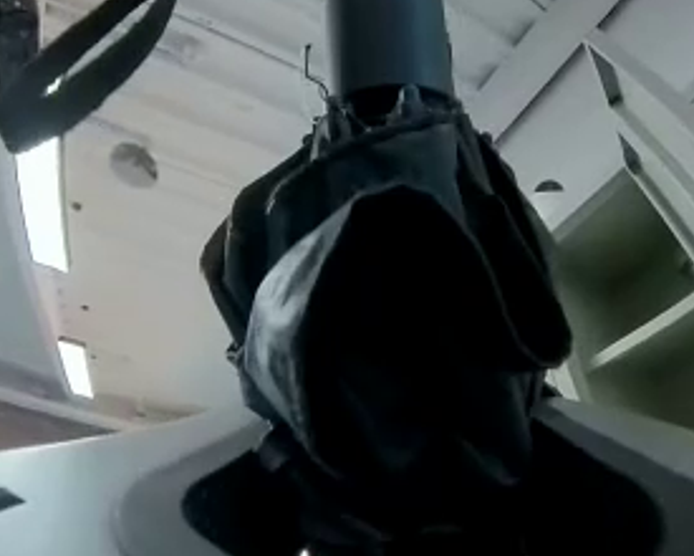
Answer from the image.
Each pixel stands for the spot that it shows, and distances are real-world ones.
Input: How much is the distance from point <579, 82> to point <200, 18>? Roughly is fine. Spell it out.
Output: one hundred forty-five centimetres
Input: Give me the range from the camera to point <137, 332>. Roughly is fine. Spell it out.
Output: three hundred nineteen centimetres
Input: Estimate the distance from the camera to point <220, 104>. Roughly is fine. Spell it out.
Output: one hundred fifty-four centimetres
Input: Compute the depth of point <536, 125> in camera coordinates. Roughly is fine. Spell it out.
Output: one hundred twenty-seven centimetres
